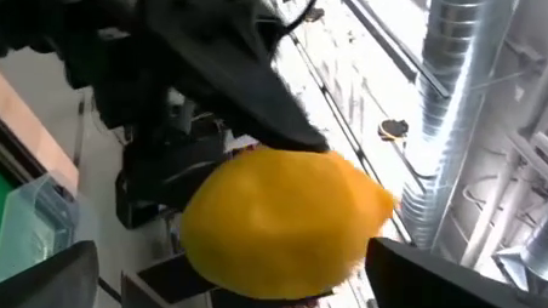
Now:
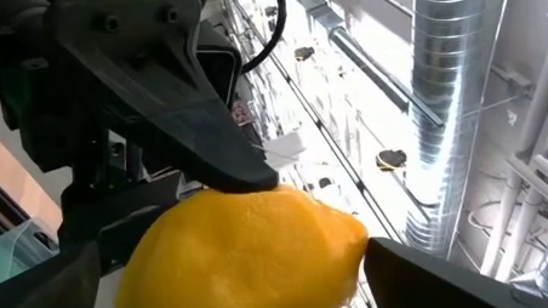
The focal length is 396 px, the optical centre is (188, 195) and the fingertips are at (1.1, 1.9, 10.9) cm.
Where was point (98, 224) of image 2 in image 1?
[159, 178]
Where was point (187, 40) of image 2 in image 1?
[249, 19]
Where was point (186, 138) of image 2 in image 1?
[252, 106]
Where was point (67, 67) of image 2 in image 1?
[151, 42]
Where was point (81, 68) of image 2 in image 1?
[168, 48]
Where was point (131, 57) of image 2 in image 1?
[202, 33]
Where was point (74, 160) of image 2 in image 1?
[137, 120]
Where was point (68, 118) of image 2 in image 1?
[136, 83]
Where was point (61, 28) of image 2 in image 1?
[150, 13]
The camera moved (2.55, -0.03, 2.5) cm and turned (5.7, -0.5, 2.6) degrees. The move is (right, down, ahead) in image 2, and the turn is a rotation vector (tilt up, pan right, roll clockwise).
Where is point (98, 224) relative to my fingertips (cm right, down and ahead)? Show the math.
In image 1: (159, 178)
Lens distortion: small
Corrected for the turn = (159, 178) rotated by (-5.7, 0.5, -2.6) degrees = (163, 219)
Parallax in x = 163 − 98 = 65 px
Pixels from centre = 163 − 188 = -25 px
Depth = (focal length × move right − pixels from centre × move ahead) ÷ parallax = (396 × 2.55 − (-25) × 2.5) ÷ 65 = (1009.8 − (-62.5)) ÷ 65 = 1072.3 ÷ 65 = 16.5 cm
Right of the camera = (x − centre x) × depth ÷ focal length = (98 − 188) × 16.5 ÷ 396 = -3.8 cm
Down from the camera = (y − centre y) × depth ÷ focal length = (224 − 195) × 16.5 ÷ 396 = 1.2 cm
From the fingertips = (right, down, depth) − fingertips = (-3.8, 1.2, 16.5) − (1.1, 1.9, 10.9) = (-4.9, -0.7, 5.6) cm
Between the fingers? no
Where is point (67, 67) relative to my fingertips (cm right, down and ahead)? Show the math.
In image 1: (151, 42)
Lens distortion: small
Corrected for the turn = (151, 42) rotated by (-5.7, 0.5, -2.6) degrees = (150, 88)
Parallax in x = 150 − 67 = 83 px
Pixels from centre = 150 − 188 = -38 px
Depth = (focal length × move right − pixels from centre × move ahead) ÷ parallax = (396 × 2.55 − (-38) × 2.5) ÷ 83 = (1009.8 − (-95)) ÷ 83 = 1104.8 ÷ 83 = 13.3 cm
Right of the camera = (x − centre x) × depth ÷ focal length = (67 − 188) × 13.3 ÷ 396 = -4.1 cm
Down from the camera = (y − centre y) × depth ÷ focal length = (67 − 195) × 13.3 ÷ 396 = -4.3 cm
From the fingertips = (right, down, depth) − fingertips = (-4.1, -4.3, 13.3) − (1.1, 1.9, 10.9) = (-5.2, -6.2, 2.4) cm
Between the fingers? no
